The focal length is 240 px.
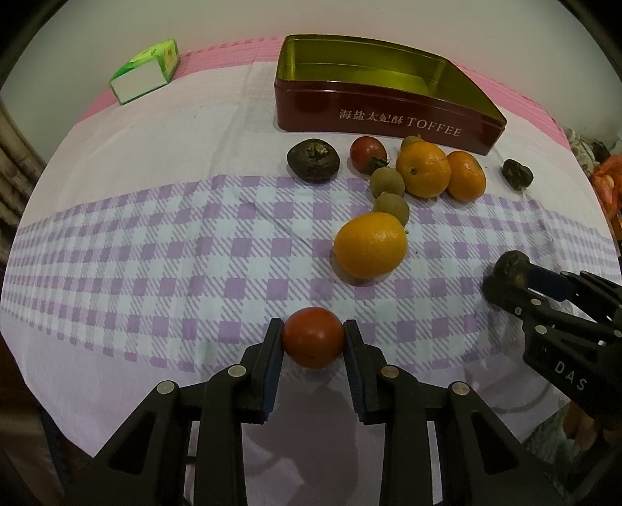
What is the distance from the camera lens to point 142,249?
5.59 inches

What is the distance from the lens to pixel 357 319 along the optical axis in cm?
12.9

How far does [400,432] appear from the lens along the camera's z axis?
0.05 meters

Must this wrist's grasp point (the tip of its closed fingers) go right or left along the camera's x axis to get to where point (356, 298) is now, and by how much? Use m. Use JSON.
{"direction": "right", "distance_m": 0.026}

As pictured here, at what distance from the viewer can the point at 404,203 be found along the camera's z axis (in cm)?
13.4

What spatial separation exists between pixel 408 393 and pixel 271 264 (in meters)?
0.10

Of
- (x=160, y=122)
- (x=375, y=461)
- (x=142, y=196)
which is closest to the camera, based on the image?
(x=375, y=461)

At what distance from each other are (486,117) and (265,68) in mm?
277

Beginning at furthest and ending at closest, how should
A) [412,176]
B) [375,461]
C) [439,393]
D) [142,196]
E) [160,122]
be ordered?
1. [160,122]
2. [142,196]
3. [412,176]
4. [375,461]
5. [439,393]

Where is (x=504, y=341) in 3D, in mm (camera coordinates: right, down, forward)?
(137, 56, 120)

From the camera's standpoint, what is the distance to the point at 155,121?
0.662ft

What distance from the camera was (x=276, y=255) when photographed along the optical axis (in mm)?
141

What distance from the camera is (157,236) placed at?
146mm

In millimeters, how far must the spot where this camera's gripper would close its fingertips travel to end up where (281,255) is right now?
44

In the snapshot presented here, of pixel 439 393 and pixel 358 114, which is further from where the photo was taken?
pixel 358 114

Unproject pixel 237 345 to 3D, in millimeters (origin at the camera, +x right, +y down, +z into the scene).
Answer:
(-41, 46, 123)

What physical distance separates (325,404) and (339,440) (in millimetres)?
24

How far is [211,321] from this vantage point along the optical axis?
12.7 centimetres

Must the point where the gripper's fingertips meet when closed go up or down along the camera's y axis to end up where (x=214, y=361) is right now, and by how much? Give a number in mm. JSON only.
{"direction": "down", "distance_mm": 21}

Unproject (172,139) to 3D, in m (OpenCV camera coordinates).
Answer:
(-0.139, -0.124, 0.186)

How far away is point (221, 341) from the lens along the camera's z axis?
4.84 inches

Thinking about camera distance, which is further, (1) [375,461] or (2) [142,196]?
(2) [142,196]

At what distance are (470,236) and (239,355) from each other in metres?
0.18

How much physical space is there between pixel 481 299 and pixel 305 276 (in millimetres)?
121

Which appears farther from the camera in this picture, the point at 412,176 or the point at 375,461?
the point at 412,176

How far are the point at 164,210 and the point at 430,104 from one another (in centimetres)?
22.7

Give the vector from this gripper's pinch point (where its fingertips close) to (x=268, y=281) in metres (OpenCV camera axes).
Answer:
(-0.025, -0.024, 0.005)
